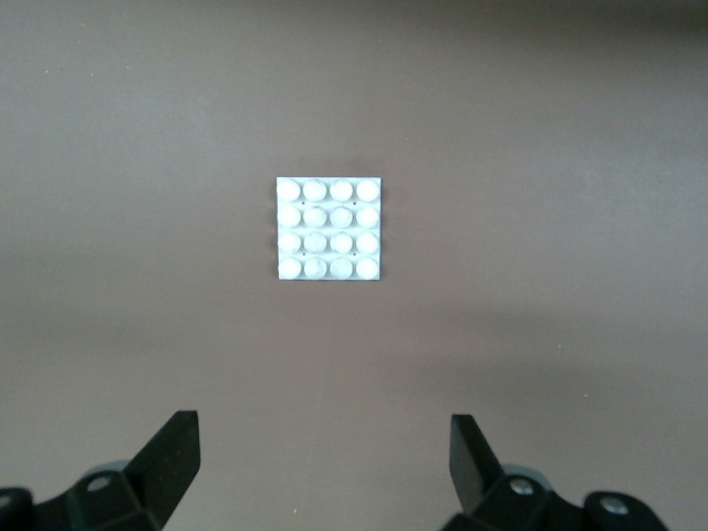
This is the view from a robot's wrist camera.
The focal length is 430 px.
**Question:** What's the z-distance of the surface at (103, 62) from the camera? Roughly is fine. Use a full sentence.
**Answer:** The distance from the camera to the surface at (103, 62) is 0.52 metres.

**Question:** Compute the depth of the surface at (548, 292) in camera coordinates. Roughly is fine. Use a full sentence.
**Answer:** The distance from the camera to the surface at (548, 292) comes out to 0.54 metres.

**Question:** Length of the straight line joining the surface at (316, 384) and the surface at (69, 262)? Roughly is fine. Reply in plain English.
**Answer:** Straight-line distance, the surface at (316, 384) to the surface at (69, 262): 0.36 metres.

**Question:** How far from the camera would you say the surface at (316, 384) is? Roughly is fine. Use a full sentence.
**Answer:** From the lens, the surface at (316, 384) is about 0.57 metres away.

